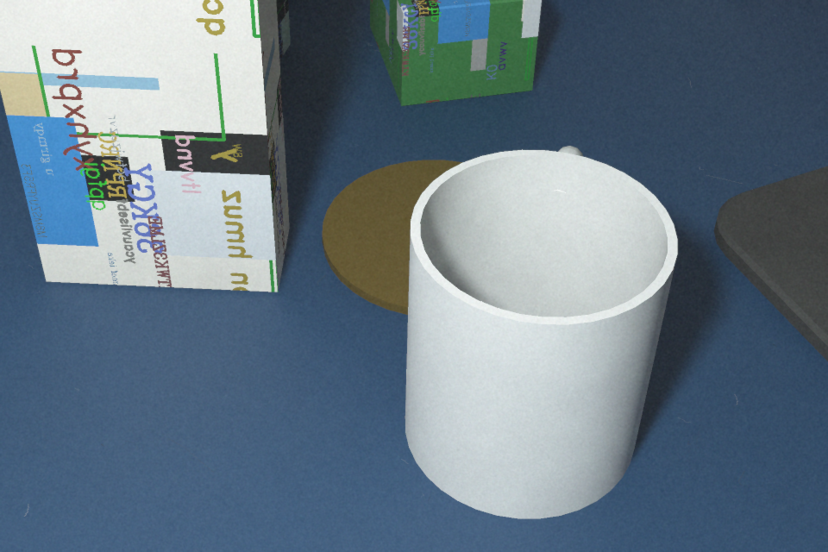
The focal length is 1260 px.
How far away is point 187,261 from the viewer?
48.7cm

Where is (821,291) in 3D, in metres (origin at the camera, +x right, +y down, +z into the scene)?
(0.159, 0.006, 0.491)

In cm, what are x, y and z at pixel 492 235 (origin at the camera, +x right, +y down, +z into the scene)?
(2.7, -1.4, 43.7)

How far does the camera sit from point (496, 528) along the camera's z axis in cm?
41.7

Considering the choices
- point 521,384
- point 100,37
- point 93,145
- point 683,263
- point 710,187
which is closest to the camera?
point 521,384

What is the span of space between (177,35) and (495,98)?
21.5cm

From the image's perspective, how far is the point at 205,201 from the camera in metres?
0.466

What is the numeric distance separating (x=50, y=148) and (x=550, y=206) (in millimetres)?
180

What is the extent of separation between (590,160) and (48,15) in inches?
7.27

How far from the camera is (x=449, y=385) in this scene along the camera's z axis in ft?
1.285

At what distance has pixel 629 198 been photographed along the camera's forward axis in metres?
0.409

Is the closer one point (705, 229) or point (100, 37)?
point (100, 37)

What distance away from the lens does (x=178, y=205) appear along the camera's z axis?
1.537 feet

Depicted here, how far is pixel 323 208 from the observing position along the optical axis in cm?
53.6

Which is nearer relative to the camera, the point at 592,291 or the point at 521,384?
the point at 521,384

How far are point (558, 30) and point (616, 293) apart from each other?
0.246 meters

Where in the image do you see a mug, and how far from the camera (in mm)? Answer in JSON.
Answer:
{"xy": [528, 377], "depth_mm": 374}

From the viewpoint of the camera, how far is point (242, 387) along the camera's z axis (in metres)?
0.460
